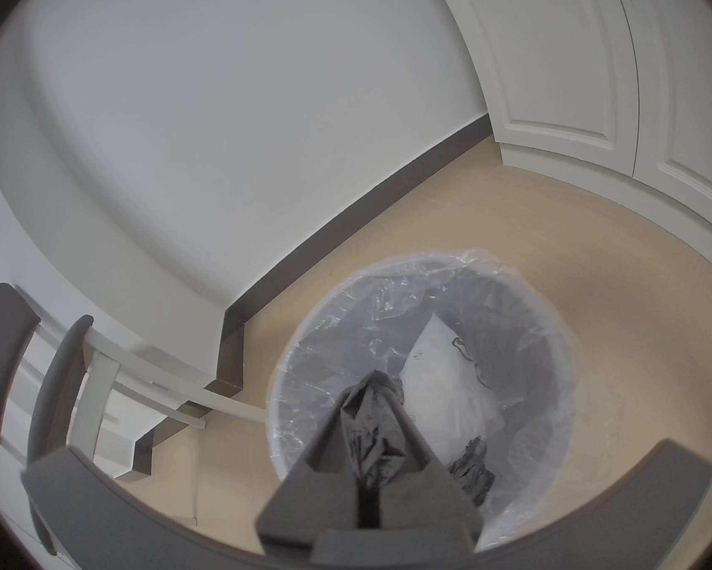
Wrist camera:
Question: What's the camera's distance to the spot at (515, 229)? Answer in metres. A rough figure will do.
Answer: Approx. 0.41 m.

Question: How far from the camera would you say the spot at (324, 97) is? Answer in metres. A rough figure will do.
Answer: Approx. 0.48 m.

Question: Estimate how far from the lens the spot at (300, 151) is. Answer in metres. A rough figure will do.
Answer: Approx. 0.54 m.

Question: I need to know which of the spot at (548, 198) and the spot at (251, 157) is farther from the camera.
Answer: The spot at (251, 157).

Question: From the spot at (251, 157), how far is the spot at (548, 198)? Answer in metres. A rough figure will do.
Answer: Approx. 0.79 m.

Question: Estimate the distance from the camera to the spot at (194, 194). Answer in metres. A rough figure will do.
Answer: Approx. 0.50 m.

Question: Estimate how far from the lens the spot at (261, 141) is. Answer in metres. A rough figure will do.
Answer: Approx. 0.49 m.

Question: What's the spatial distance between the spot at (261, 141) and the spot at (300, 151)? Answer in metres. A rough figure will do.
Answer: Approx. 0.12 m.

